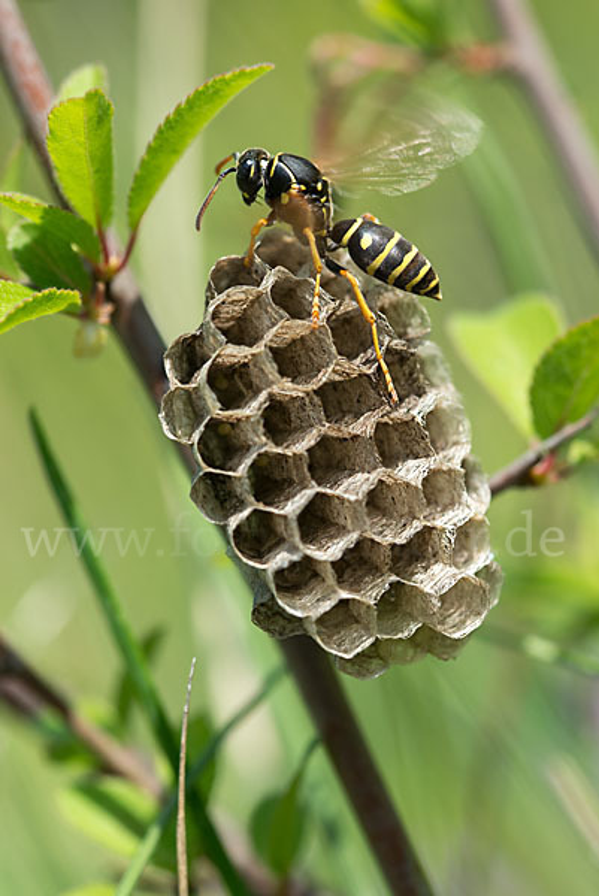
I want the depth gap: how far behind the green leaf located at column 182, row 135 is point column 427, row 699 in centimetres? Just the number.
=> 3.9
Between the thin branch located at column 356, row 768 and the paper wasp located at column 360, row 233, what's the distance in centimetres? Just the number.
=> 3.5
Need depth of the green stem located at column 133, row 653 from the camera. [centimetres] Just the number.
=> 9.1
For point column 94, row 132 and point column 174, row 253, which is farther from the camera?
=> point column 174, row 253
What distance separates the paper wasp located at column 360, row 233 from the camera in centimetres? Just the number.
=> 9.6
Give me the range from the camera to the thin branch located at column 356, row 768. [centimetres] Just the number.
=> 9.1
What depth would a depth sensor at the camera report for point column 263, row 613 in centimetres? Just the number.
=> 8.5
